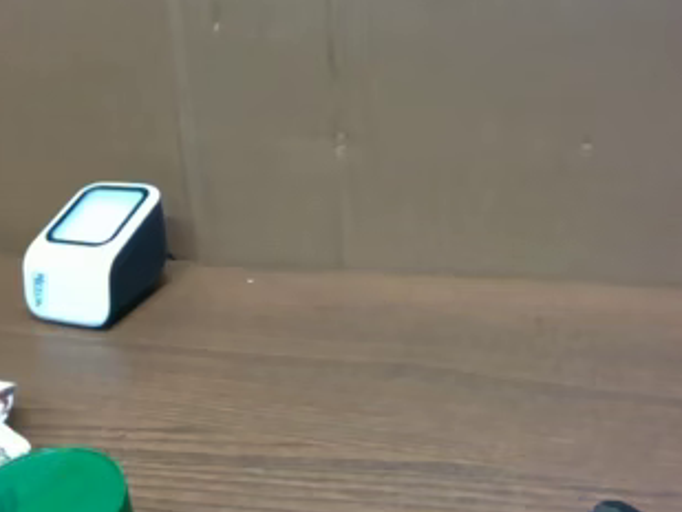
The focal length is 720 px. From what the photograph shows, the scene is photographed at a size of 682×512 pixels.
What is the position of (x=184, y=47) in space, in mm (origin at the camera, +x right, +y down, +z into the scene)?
(-139, -184, 622)

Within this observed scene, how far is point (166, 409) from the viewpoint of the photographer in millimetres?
461

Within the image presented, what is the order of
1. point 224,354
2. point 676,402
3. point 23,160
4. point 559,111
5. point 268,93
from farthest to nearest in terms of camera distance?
1. point 23,160
2. point 268,93
3. point 559,111
4. point 224,354
5. point 676,402

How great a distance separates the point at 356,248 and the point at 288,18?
20.7 centimetres

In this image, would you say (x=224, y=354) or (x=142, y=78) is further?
(x=142, y=78)

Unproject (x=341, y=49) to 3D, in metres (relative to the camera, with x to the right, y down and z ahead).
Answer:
(-0.002, -0.168, 0.592)

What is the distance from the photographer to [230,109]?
2.080 feet

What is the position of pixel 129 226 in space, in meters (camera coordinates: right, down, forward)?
(-0.178, -0.025, 0.583)

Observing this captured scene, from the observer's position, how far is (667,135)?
567mm

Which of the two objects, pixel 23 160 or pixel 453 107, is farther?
pixel 23 160

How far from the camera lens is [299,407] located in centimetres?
46.1

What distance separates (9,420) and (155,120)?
1.039 feet

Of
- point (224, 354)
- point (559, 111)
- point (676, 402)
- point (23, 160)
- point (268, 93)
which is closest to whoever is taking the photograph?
point (676, 402)

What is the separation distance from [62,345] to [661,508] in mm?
418

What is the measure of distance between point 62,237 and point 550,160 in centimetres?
40.1

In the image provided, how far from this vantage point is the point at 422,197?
0.625 meters

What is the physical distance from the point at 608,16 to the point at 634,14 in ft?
0.055

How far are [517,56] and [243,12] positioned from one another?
8.72 inches

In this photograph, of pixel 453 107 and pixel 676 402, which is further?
pixel 453 107

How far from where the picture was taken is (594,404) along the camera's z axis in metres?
0.459

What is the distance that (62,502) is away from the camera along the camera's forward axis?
25.9 cm

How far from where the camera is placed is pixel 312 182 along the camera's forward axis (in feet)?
2.107

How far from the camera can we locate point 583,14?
0.546 meters
